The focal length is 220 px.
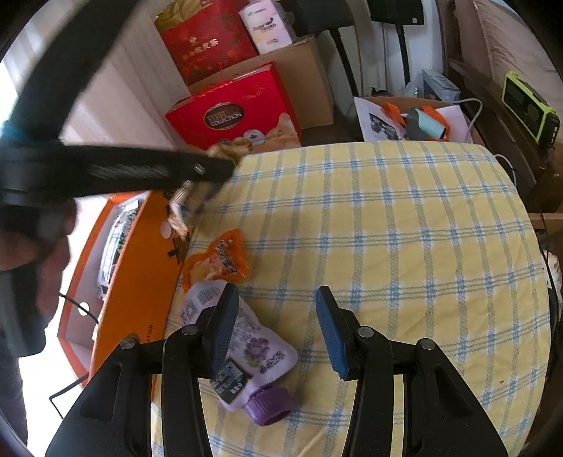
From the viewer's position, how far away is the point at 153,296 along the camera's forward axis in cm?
18.1

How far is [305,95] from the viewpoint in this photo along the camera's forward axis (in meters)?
0.503

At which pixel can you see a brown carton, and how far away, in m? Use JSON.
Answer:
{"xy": [303, 84], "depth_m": 0.476}

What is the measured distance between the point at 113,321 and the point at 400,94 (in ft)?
3.563

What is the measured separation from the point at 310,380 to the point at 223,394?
6.7 cm

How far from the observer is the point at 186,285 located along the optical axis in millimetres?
206

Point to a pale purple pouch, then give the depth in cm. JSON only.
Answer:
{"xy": [246, 348], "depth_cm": 13.7}

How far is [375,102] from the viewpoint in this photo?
1.603 ft

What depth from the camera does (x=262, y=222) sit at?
0.723 ft

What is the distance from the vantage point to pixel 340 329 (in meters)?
0.071

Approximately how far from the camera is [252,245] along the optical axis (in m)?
0.209

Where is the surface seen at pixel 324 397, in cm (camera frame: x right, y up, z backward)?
(3.3, -11.3, -11.6)

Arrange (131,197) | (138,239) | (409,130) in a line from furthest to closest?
(409,130) → (131,197) → (138,239)

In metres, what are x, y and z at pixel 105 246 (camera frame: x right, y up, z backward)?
(-0.259, -0.021, -0.254)

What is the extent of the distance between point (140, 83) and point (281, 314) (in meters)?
0.622

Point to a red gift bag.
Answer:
(208, 42)

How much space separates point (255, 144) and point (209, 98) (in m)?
0.187

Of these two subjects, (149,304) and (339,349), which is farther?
(149,304)

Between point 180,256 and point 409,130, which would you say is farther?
point 409,130

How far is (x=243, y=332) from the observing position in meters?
0.140

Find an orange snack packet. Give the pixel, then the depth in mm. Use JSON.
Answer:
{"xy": [220, 262], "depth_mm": 200}
